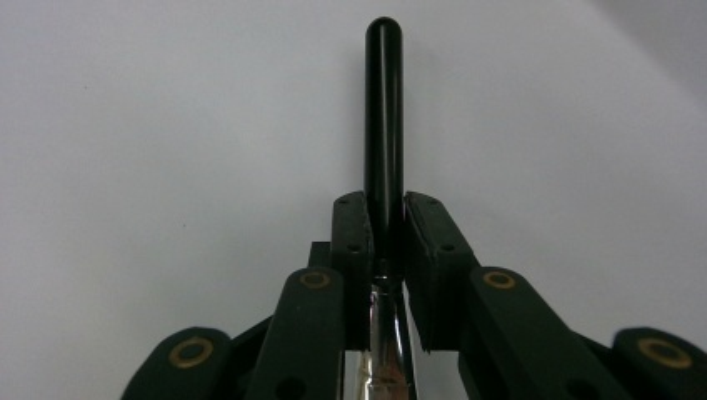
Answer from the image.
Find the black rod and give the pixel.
x=384, y=117
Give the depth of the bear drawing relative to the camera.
I can't find the bear drawing in this picture.
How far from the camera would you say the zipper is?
This photo doesn't show any zipper.
